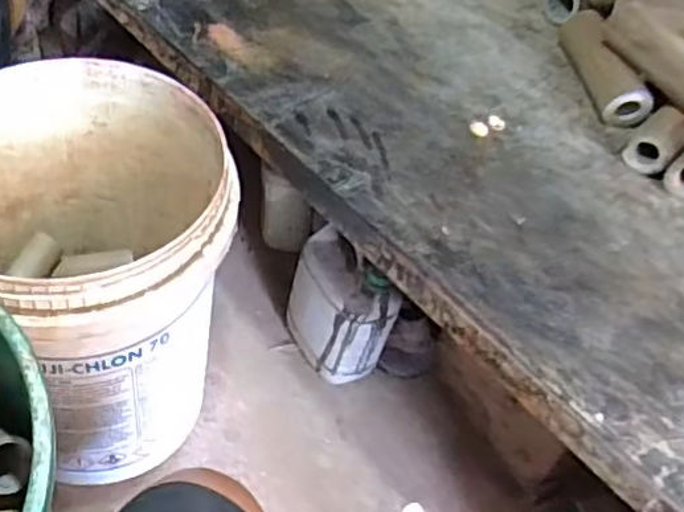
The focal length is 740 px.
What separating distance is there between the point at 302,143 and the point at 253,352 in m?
0.54

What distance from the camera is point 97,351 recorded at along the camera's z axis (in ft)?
2.56

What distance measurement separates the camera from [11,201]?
3.386 feet

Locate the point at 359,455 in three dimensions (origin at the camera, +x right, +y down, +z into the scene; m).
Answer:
(0.017, 0.315, 1.208)

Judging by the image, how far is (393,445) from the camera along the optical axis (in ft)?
4.04

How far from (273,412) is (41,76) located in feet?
2.10

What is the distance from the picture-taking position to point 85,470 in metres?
1.02

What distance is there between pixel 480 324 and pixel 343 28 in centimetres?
50.0

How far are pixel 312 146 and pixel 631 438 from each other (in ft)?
1.38

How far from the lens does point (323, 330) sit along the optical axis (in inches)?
47.33

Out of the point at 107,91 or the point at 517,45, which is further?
the point at 517,45

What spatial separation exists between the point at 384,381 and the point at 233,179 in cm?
54.9

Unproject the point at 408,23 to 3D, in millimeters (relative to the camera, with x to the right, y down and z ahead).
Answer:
(83, -327, 1068)

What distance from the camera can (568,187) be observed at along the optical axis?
0.90m

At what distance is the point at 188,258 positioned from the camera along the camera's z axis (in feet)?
2.57

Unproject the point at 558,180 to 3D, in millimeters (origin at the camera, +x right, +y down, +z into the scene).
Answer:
(233, -87, 902)

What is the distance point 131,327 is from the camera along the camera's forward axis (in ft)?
2.54

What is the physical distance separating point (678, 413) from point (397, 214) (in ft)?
0.98

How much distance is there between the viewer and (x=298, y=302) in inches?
49.68
